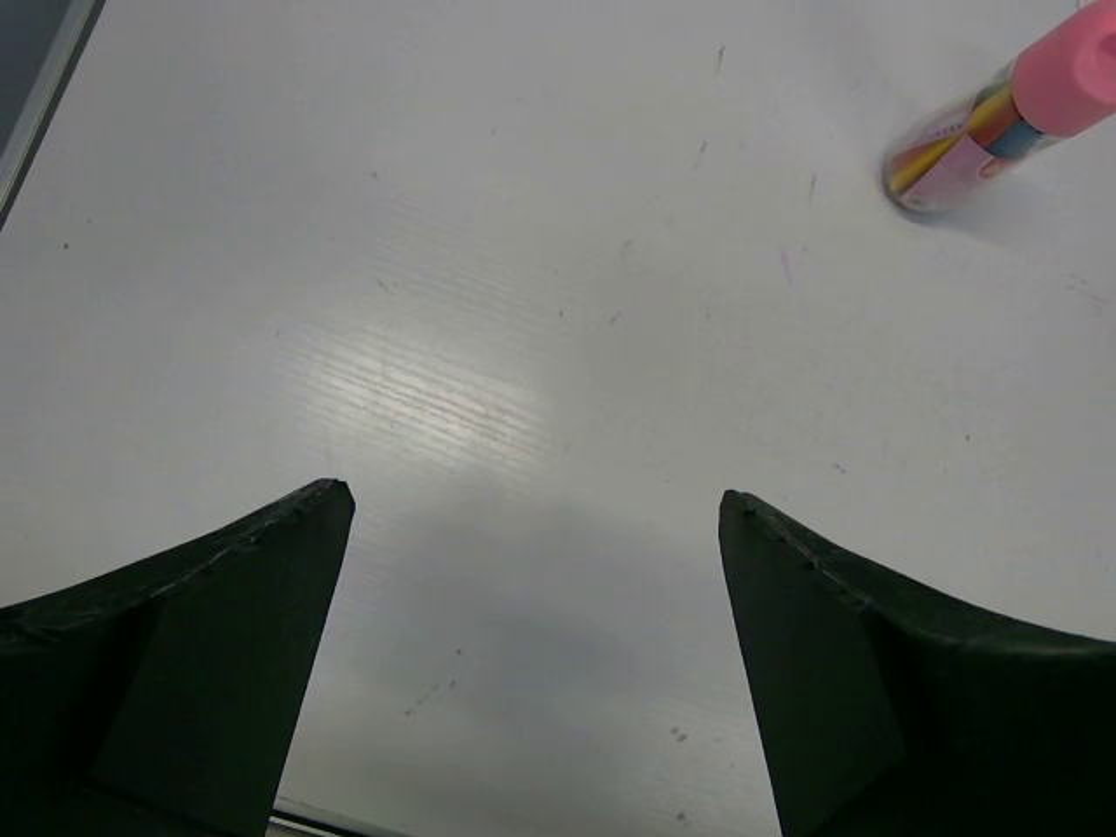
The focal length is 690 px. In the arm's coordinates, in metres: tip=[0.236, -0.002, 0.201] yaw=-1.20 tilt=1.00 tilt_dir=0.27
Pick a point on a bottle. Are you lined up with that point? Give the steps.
Bottle: at (1055, 91)
Spot straight below the gripper: (488, 501)
Offset right in the picture ≈ 0.213 m
Offset up in the picture ≈ 0.162 m
Picture right, in the arm's axes = (cos(yaw), sin(yaw)) = (cos(-1.20), sin(-1.20)) = (0.362, -0.932)
Picture up, in the arm's axes = (-sin(yaw), cos(yaw)) = (0.932, 0.362)
Move = offset right × picture right + offset up × picture up = 0.213 × (0.362, -0.932) + 0.162 × (0.932, 0.362) = (0.228, -0.140) m
Target = tip + move = (0.236, -0.002) + (0.228, -0.140) = (0.464, -0.142) m
Length of the move = √(0.228² + (-0.140)²) = 0.268 m
Lined up (within 0.02 m)? 0.268 ≥ 0.02, so no
